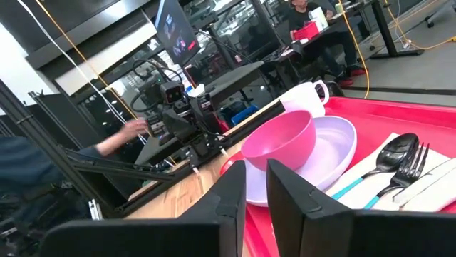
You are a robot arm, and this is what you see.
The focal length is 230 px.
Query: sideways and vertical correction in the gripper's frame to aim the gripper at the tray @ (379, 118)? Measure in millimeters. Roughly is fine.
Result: Right: 276 millimeters, then down: 80 millimeters
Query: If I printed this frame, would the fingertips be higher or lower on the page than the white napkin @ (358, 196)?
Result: Higher
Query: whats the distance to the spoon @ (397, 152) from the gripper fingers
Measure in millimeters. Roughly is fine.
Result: Approx. 298 millimeters
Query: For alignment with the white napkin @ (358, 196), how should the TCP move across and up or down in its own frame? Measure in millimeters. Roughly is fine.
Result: Right: 160 millimeters, then down: 136 millimeters
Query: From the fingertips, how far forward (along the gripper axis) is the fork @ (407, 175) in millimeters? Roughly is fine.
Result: Approx. 159 millimeters
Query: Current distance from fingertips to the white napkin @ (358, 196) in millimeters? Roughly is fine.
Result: Approx. 264 millimeters
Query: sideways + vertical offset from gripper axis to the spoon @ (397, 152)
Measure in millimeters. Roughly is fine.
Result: Right: 217 millimeters, then down: 84 millimeters
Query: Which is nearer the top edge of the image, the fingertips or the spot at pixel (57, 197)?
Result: The fingertips
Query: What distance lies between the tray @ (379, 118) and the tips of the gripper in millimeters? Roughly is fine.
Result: Approx. 437 millimeters
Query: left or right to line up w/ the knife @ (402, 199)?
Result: Right
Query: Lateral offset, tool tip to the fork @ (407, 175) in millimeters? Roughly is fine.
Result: Right: 216 millimeters
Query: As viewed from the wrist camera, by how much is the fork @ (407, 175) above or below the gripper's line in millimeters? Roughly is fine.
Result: Down: 102 millimeters
